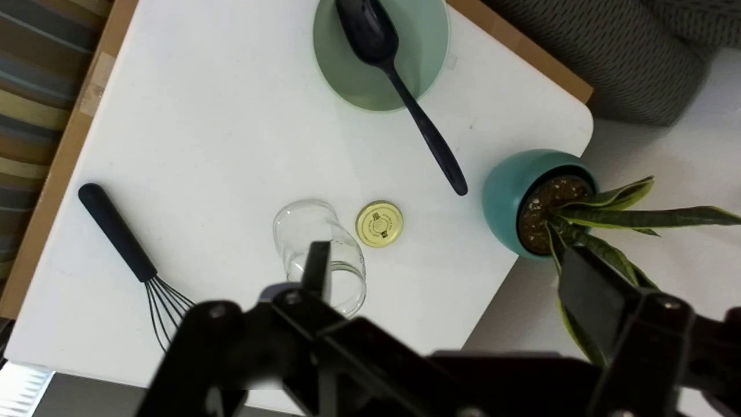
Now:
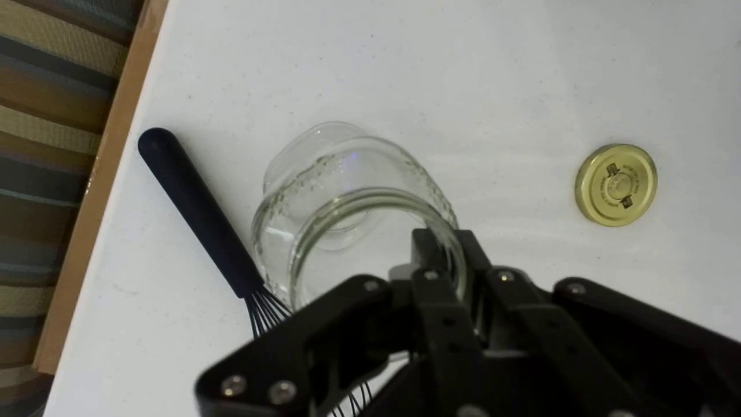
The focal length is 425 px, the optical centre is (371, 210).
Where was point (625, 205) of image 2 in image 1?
[383, 236]
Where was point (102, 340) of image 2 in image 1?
[49, 301]
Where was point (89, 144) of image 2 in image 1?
[37, 172]
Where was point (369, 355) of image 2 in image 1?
on the gripper
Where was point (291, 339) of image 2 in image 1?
on the gripper
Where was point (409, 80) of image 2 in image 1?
[254, 160]
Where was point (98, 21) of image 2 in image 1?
[46, 97]
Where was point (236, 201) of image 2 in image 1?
[140, 223]
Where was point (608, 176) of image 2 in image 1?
[373, 219]
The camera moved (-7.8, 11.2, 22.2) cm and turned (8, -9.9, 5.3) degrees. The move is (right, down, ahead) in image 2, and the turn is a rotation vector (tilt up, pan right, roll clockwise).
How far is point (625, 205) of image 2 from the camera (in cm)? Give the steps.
Same point in image 1: (383, 236)
Lens distortion: small
Without the rotation = (383, 236) rotated by (-8, 9.9, -5.3) degrees = (464, 293)
Shift in x = 464 − 625 = -161 px
Pixels from centre = 464 − 371 = 93 px
Depth = (focal length × move right − pixels from centre × move ahead) / shift = (425 × (-7.8) − 93 × 22.2) / (-161) = (-3315 − 2064.6) / (-161) = -5379.6 / (-161) = 33.4 cm
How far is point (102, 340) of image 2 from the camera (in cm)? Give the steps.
Same point in image 1: (49, 301)
Lens distortion: small
Without the rotation = (49, 301) rotated by (-8, 9.9, -5.3) degrees = (153, 377)
Shift in x = 153 − 102 = 51 px
Pixels from centre = 153 − 371 = -218 px
Depth = (focal length × move right − pixels from centre × move ahead) / shift = (425 × (-7.8) − (-218) × 22.2) / 51 = (-3315 − (-4839.6)) / 51 = 1524.6 / 51 = 29.9 cm
